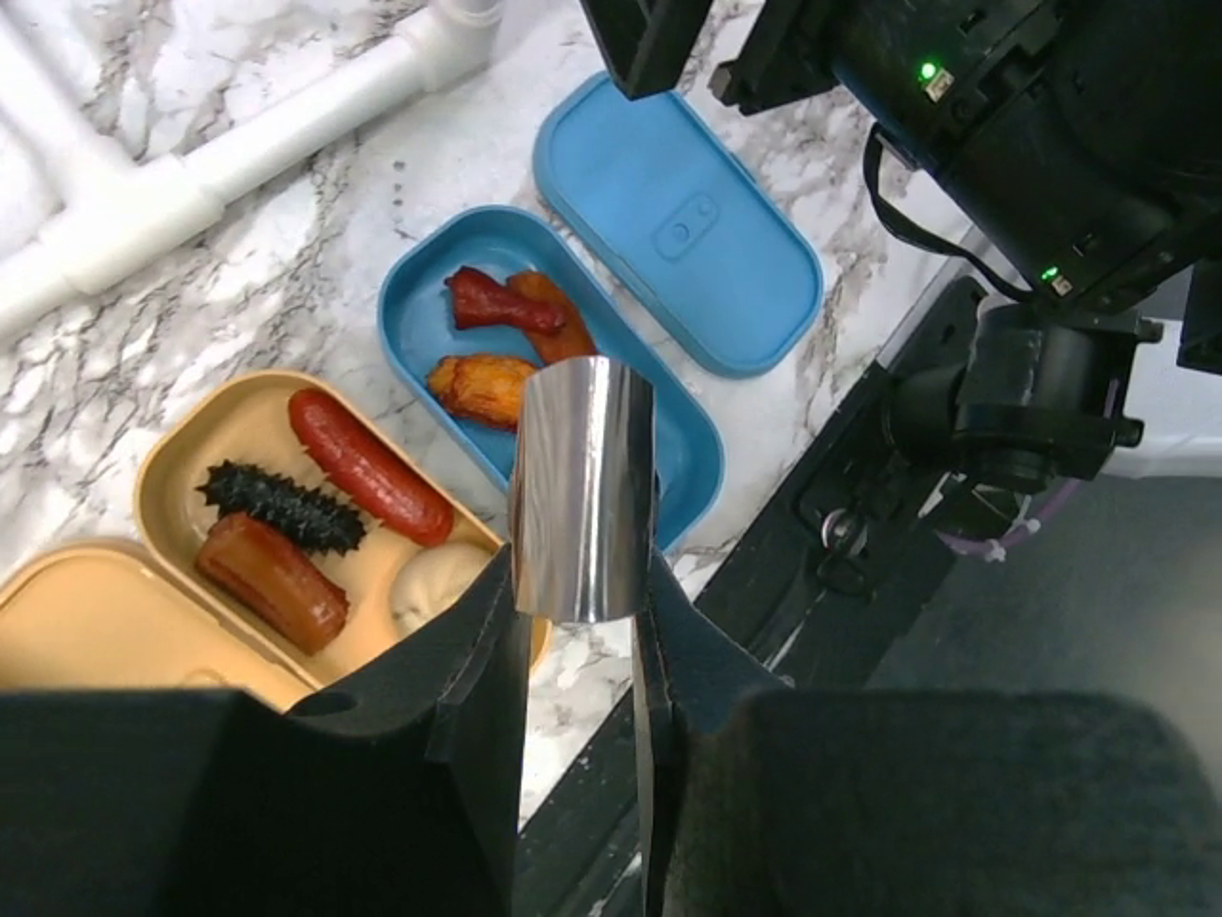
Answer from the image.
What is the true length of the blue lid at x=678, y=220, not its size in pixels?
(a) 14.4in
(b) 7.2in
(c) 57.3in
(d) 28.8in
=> b
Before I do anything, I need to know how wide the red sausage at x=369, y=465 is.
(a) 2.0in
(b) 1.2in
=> b
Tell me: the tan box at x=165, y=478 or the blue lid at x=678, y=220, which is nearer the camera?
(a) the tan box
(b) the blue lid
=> a
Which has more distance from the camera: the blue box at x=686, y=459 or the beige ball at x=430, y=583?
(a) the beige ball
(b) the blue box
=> b
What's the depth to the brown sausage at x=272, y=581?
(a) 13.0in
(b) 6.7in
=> a
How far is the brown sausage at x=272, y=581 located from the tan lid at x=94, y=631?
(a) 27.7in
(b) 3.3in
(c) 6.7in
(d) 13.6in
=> b
